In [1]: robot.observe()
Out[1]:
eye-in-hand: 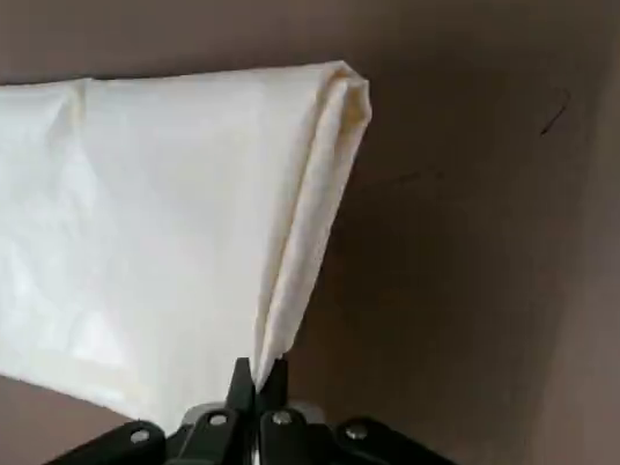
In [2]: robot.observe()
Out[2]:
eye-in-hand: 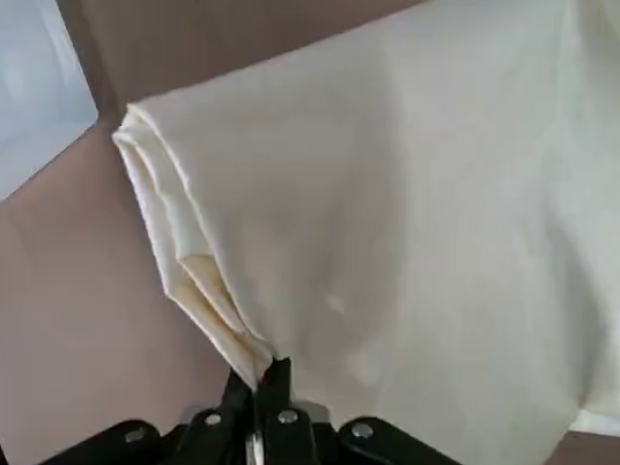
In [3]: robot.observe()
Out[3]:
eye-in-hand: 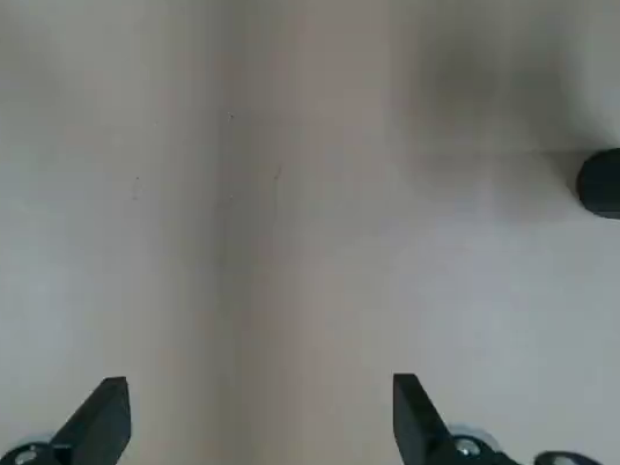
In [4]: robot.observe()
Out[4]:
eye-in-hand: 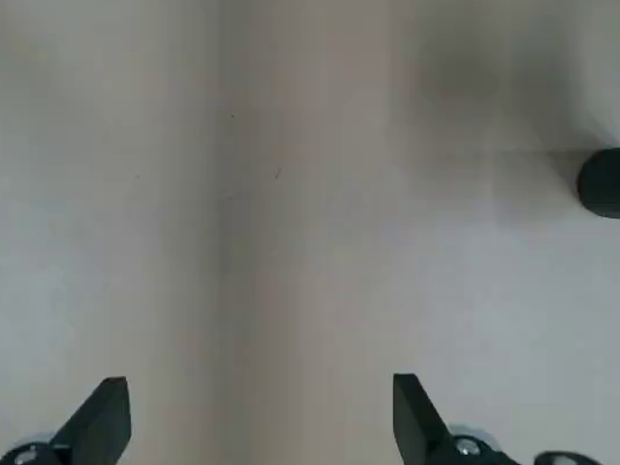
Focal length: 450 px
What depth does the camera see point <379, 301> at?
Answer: about 633 mm
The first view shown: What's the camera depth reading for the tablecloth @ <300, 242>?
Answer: about 155 mm
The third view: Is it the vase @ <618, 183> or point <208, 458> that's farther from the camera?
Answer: point <208, 458>
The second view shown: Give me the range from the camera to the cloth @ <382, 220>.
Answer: about 192 mm
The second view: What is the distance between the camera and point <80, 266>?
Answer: about 545 mm
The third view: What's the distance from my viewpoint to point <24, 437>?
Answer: about 636 mm
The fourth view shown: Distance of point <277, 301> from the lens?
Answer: about 628 mm
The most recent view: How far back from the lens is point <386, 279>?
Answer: about 630 mm
